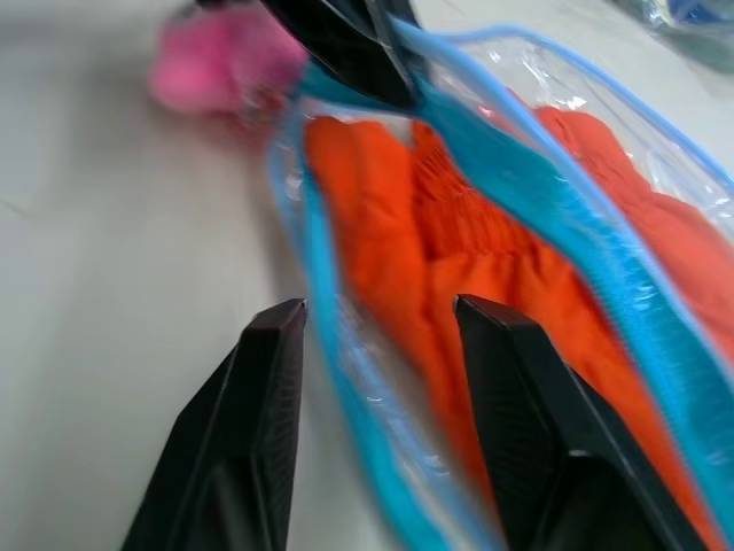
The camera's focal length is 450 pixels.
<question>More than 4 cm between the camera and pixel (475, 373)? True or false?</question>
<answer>True</answer>
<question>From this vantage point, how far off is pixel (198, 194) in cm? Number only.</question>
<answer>18.6</answer>
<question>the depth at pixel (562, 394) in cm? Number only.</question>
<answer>6.3</answer>
